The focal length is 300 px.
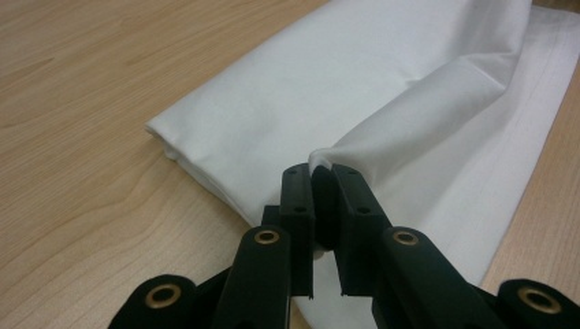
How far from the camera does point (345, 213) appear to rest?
80 millimetres

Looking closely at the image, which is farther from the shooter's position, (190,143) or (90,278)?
(190,143)

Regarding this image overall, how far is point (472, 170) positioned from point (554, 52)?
16.2 cm

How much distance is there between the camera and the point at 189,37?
0.853ft

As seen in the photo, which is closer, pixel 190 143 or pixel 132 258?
pixel 132 258

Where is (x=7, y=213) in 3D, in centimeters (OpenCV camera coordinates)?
(-15.5, 2.6, 16.2)

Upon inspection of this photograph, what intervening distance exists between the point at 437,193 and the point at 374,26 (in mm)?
147

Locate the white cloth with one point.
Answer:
[382, 103]

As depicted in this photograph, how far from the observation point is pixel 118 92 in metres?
0.218

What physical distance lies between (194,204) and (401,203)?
0.114m

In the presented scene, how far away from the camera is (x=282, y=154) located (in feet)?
0.552

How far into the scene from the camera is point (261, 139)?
0.571ft

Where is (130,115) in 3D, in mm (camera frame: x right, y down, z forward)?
(-111, -34, 205)

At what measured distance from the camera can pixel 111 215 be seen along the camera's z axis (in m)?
0.161

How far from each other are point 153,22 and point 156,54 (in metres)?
0.052

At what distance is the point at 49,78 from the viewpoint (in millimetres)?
227

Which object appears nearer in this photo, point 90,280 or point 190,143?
point 90,280

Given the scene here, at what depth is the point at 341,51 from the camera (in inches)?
8.65
